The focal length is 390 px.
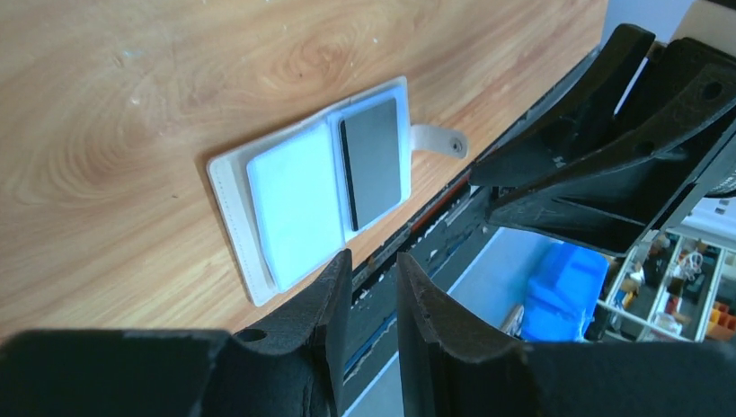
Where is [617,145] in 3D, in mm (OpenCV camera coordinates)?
(121, -31, 184)

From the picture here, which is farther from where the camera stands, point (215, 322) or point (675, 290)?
point (675, 290)

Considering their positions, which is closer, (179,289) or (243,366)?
(243,366)

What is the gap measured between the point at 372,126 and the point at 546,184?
0.12 meters

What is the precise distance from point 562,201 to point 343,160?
0.13m

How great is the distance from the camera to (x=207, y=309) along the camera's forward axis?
221 mm

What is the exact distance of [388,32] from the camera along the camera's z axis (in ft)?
0.84

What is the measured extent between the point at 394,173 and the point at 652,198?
16.4 cm

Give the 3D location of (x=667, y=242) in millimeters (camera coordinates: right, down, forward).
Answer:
(3375, 380, 4249)

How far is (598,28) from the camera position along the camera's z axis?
58.2cm

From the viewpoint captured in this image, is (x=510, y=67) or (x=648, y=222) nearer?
(x=648, y=222)

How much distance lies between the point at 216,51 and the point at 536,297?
76.7cm

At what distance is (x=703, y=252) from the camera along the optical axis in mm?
4156

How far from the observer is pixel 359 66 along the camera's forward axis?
0.24m

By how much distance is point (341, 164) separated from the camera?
252 millimetres

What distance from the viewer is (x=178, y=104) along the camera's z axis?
6.82 inches

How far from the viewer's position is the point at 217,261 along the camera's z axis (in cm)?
21.6

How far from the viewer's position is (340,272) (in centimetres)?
11.4

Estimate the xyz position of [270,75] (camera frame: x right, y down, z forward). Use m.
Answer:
(-0.050, -0.069, 0.202)

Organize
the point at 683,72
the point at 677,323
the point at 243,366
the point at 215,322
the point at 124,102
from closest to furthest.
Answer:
the point at 243,366 → the point at 124,102 → the point at 683,72 → the point at 215,322 → the point at 677,323

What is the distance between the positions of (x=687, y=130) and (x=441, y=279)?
308 mm

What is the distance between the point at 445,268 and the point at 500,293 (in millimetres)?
263

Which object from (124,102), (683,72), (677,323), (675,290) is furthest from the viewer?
(675,290)
